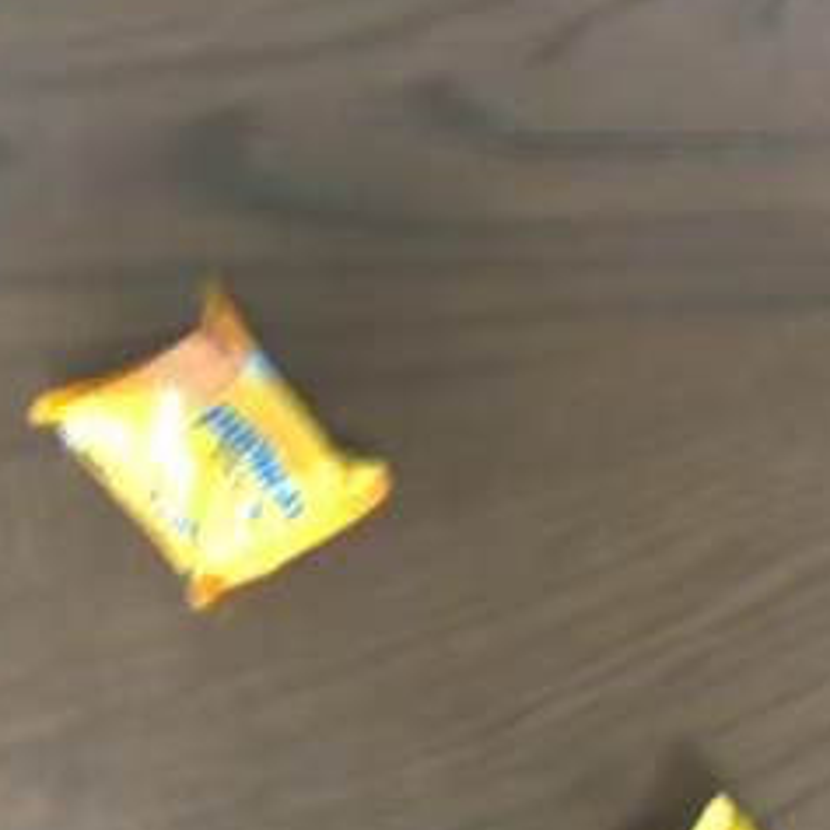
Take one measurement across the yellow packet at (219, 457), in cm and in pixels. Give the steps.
Actual span ≈ 6.5 cm
Edge pixels: (138, 366), (303, 552)
Apparent span = sqrt((303 - 138)^2 + (552 - 366)^2) = 249 px
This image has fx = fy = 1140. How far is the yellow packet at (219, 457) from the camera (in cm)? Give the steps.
Depth = focal length * actual span / apparent span = 1140 * 6.5 / 249 = 29.8 cm
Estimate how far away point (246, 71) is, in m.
0.348
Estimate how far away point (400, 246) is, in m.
0.338
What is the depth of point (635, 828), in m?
0.304
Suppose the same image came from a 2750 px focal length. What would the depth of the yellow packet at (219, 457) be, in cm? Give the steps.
Depth = focal length * actual span / apparent span = 2750 * 6.5 / 249 = 71.8 cm
